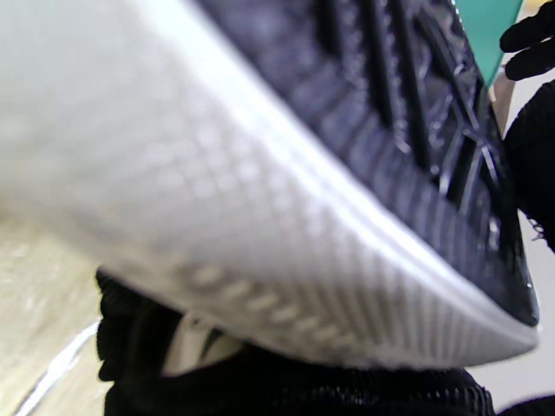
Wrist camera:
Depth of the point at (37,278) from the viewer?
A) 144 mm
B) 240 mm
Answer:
A
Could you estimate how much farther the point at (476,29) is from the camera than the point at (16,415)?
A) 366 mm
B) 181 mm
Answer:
B
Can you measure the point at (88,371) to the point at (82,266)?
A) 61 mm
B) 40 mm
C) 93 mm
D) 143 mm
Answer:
A
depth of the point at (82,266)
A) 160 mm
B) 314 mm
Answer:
A
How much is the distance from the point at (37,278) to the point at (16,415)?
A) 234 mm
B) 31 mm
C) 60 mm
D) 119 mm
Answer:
C
